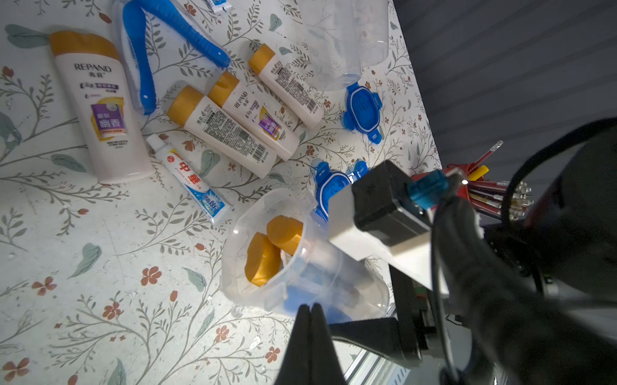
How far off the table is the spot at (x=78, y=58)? 2.5 centimetres
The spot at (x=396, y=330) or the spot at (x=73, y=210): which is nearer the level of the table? the spot at (x=73, y=210)
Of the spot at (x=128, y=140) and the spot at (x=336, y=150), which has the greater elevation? the spot at (x=128, y=140)
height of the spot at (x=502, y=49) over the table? 15.6 centimetres
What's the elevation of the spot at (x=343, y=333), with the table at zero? 14.2 centimetres
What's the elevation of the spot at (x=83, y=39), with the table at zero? 2.3 centimetres
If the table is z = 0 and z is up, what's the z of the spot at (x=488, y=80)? 12.2 centimetres
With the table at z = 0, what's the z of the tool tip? 18.0 centimetres
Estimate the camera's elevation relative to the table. 26.3 centimetres
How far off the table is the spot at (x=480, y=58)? 11.9 centimetres
